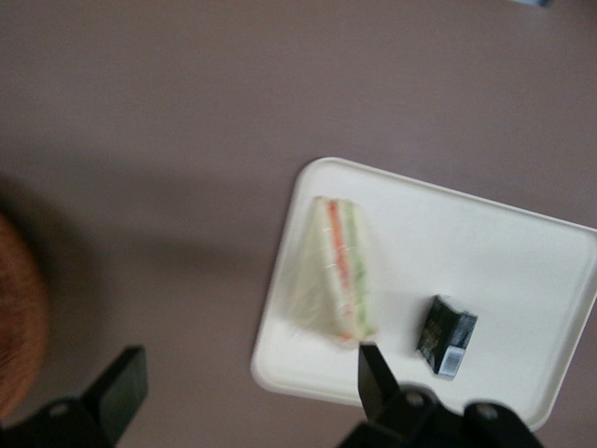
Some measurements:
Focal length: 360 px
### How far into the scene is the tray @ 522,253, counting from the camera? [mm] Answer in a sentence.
That's 412mm.

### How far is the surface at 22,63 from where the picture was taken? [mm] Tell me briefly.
Roughly 339mm from the viewpoint.

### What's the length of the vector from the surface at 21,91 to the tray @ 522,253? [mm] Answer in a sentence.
It comes to 548mm.

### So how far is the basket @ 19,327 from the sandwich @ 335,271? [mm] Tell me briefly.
Somewhere around 308mm.

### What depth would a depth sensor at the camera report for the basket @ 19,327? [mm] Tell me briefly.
Roughly 332mm.

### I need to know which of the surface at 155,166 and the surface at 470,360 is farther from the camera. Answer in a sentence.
The surface at 470,360, it's more distant.

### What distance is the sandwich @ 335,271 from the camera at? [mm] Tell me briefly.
Around 398mm.

